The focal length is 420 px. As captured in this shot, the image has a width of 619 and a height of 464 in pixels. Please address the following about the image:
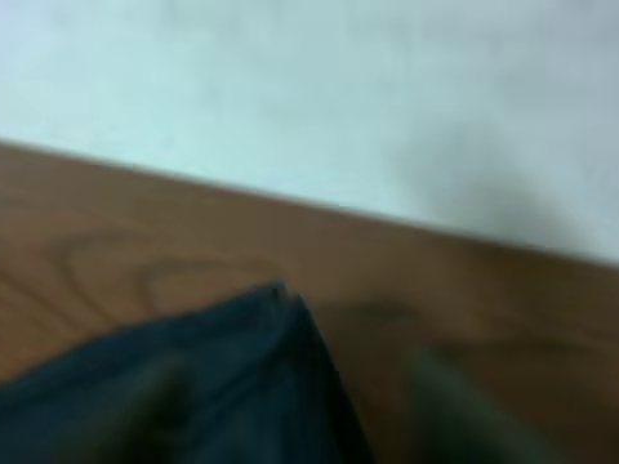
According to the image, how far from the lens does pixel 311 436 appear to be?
223mm

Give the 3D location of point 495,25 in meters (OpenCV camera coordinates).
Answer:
(0.084, -0.094, 0.191)

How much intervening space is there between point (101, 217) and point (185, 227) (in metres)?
0.083

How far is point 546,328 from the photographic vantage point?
25.2cm

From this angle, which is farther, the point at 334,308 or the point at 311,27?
the point at 334,308

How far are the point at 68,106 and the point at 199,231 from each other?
0.166 m

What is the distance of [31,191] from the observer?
1.284 ft

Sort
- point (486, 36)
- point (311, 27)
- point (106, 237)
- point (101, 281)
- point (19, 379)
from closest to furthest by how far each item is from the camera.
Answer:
point (486, 36) → point (311, 27) → point (19, 379) → point (101, 281) → point (106, 237)

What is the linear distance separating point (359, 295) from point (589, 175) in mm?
148

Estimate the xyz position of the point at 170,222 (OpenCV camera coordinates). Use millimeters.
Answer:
(-115, -8, 342)

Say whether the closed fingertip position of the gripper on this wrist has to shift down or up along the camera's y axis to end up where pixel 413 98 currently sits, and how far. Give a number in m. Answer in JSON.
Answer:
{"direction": "up", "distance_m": 0.108}

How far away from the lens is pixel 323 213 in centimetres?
32.9

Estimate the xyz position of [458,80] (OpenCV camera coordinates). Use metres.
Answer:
(0.076, -0.078, 0.216)

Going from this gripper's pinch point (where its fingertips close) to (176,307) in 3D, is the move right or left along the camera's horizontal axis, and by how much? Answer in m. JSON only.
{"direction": "left", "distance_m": 0.090}

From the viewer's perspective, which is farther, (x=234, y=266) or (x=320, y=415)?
(x=234, y=266)

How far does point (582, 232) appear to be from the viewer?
258 mm

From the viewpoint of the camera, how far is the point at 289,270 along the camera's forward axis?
11.77 inches

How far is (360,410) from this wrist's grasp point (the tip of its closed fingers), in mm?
157

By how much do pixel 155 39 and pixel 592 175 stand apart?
0.273 m

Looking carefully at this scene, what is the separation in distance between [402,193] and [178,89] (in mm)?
174

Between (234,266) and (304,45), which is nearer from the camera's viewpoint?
(304,45)

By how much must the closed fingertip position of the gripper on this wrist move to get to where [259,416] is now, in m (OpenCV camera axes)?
(-0.024, 0.068, 0.136)

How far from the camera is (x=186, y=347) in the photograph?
263 mm

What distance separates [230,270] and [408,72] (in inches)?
6.98

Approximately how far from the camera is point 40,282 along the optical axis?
12.49 inches

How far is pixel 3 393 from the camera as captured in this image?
10.09 inches

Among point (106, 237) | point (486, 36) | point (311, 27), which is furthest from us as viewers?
point (106, 237)
